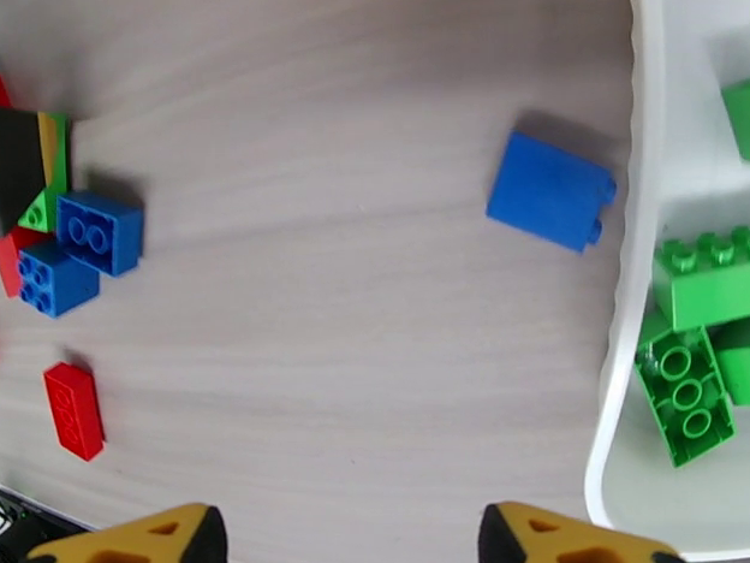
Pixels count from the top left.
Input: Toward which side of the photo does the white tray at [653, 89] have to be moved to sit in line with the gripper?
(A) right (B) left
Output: (B)
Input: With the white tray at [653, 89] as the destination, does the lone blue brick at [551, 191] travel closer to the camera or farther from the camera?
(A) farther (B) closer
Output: (B)
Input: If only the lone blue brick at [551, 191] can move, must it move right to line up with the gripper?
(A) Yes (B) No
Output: (B)
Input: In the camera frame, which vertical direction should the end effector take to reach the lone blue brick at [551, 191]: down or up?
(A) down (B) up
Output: (B)
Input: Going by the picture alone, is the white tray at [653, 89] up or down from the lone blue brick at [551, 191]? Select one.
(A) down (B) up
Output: (B)
